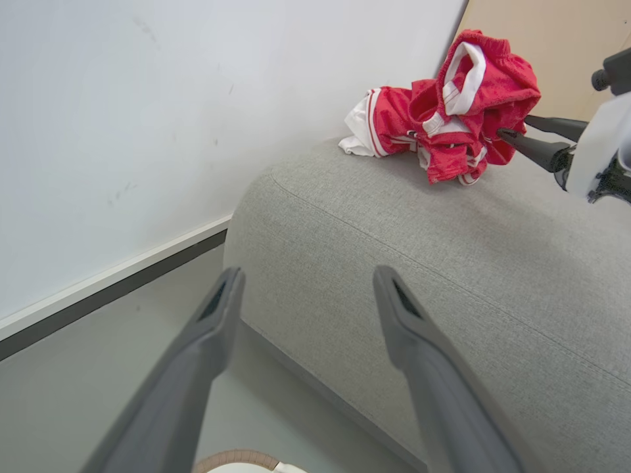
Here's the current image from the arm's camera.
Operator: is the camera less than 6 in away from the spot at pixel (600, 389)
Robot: No
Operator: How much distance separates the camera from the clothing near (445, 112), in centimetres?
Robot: 36.6 cm
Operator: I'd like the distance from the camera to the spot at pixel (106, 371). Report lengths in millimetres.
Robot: 466 mm
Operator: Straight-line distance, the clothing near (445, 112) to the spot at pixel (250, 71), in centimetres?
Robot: 40.1 cm
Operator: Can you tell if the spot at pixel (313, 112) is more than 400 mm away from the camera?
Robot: Yes
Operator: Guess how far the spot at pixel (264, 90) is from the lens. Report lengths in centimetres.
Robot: 66.6 cm
